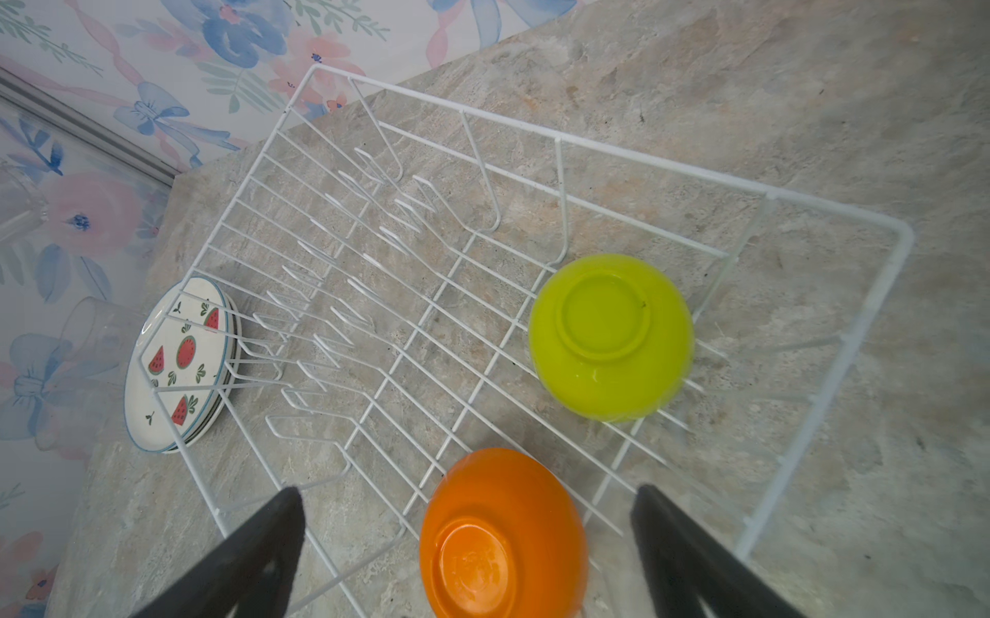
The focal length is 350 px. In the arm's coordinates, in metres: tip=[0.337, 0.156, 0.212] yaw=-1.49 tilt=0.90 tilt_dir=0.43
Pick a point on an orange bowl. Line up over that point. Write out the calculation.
Orange bowl: pixel (503, 544)
Where the gripper would land: (567, 467)
Error right in the picture ~ -0.028 m
Error up in the picture ~ -0.034 m
Picture right, in the arm's axes = (cos(yaw), sin(yaw)) = (cos(-1.49), sin(-1.49)) = (0.081, -0.997)
Picture up, in the arm's axes = (-sin(yaw), cos(yaw)) = (0.997, 0.081)
Move = error right * picture right + error up * picture up = -0.028 * (0.081, -0.997) + (-0.034) * (0.997, 0.081) = (-0.036, 0.025) m
Goal = tip + move = (0.337, 0.156) + (-0.036, 0.025) = (0.301, 0.181) m
Distance to move = sqrt((-0.036)**2 + 0.025**2) = 0.044 m
Lined up before moving (within 0.02 m)? 0.044 >= 0.02, so no
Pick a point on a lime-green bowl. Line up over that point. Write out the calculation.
Lime-green bowl: pixel (610, 320)
Where the gripper would land: (567, 467)
Error right in the picture ~ 0.044 m
Error up in the picture ~ 0.079 m
Picture right, in the arm's axes = (cos(yaw), sin(yaw)) = (cos(-1.49), sin(-1.49)) = (0.081, -0.997)
Picture up, in the arm's axes = (-sin(yaw), cos(yaw)) = (0.997, 0.081)
Move = error right * picture right + error up * picture up = 0.044 * (0.081, -0.997) + 0.079 * (0.997, 0.081) = (0.082, -0.037) m
Goal = tip + move = (0.337, 0.156) + (0.082, -0.037) = (0.419, 0.119) m
Distance to move = sqrt(0.082**2 + (-0.037)**2) = 0.090 m
Lined up before moving (within 0.02 m)? 0.090 >= 0.02, so no
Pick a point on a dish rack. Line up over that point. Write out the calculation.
Dish rack: pixel (383, 260)
Where the gripper would land: (567, 467)
Error right in the picture ~ -0.184 m
Error up in the picture ~ 0.204 m
Picture right, in the arm's axes = (cos(yaw), sin(yaw)) = (cos(-1.49), sin(-1.49)) = (0.081, -0.997)
Picture up, in the arm's axes = (-sin(yaw), cos(yaw)) = (0.997, 0.081)
Move = error right * picture right + error up * picture up = -0.184 * (0.081, -0.997) + 0.204 * (0.997, 0.081) = (0.188, 0.200) m
Goal = tip + move = (0.337, 0.156) + (0.188, 0.200) = (0.525, 0.356) m
Distance to move = sqrt(0.188**2 + 0.200**2) = 0.274 m
Lined up before moving (within 0.02 m)? 0.274 >= 0.02, so no
